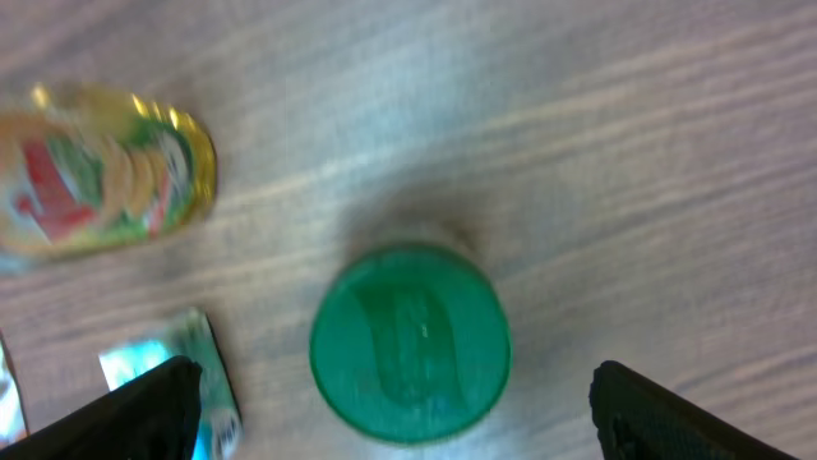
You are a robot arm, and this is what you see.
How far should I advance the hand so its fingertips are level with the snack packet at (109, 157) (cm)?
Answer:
6
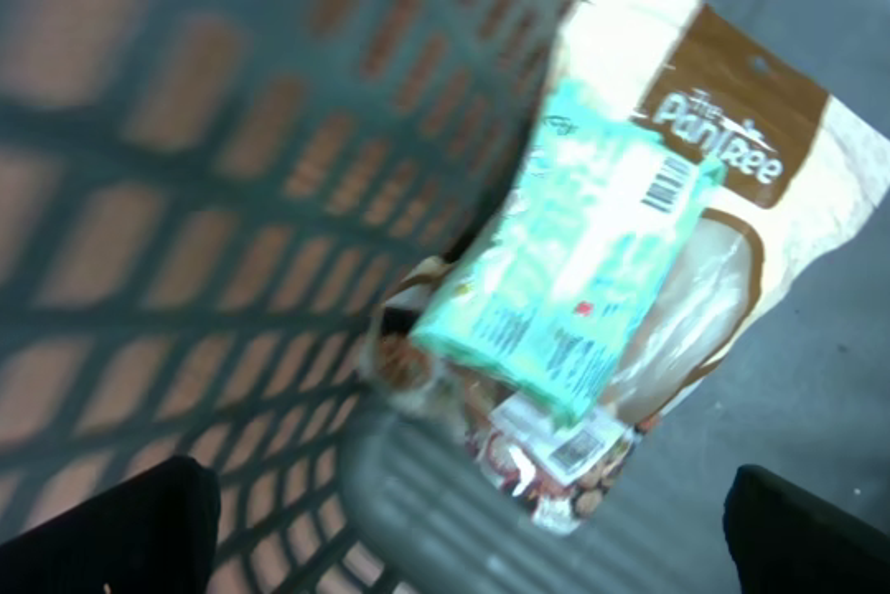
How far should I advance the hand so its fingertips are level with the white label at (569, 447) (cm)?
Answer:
11
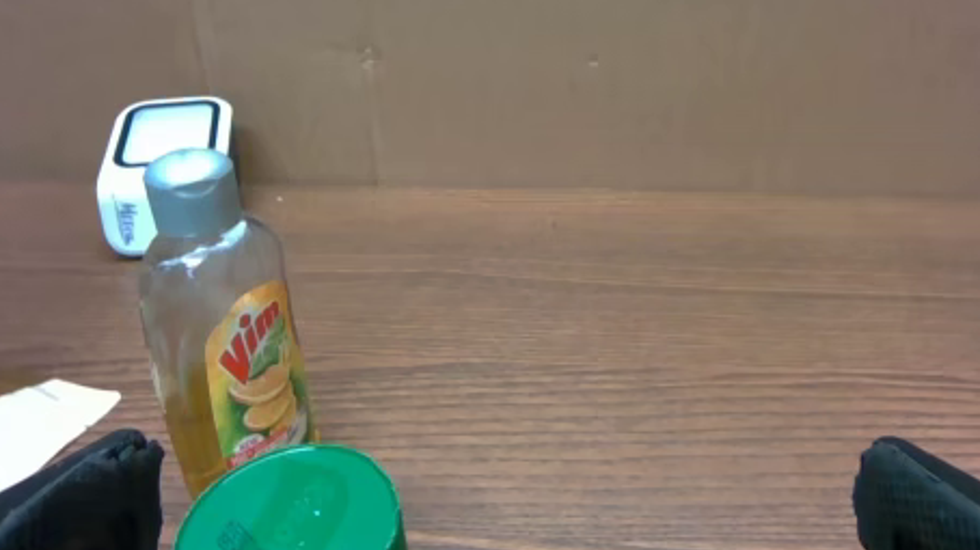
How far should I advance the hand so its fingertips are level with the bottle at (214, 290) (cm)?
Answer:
15
